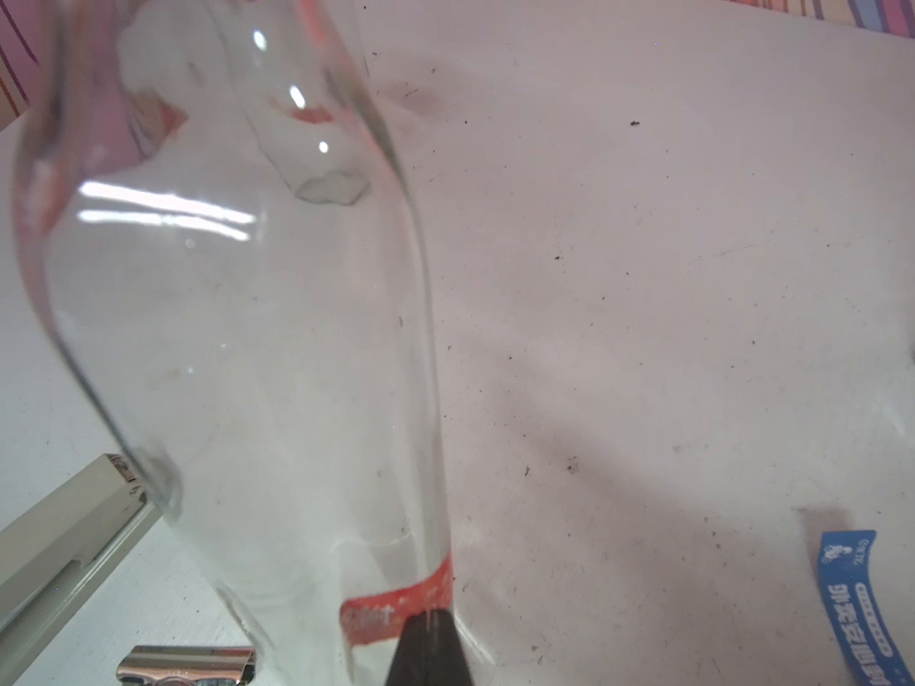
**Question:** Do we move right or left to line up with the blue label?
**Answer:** right

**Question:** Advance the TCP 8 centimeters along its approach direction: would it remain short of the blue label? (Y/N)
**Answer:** N

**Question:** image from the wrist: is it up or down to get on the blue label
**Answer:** down

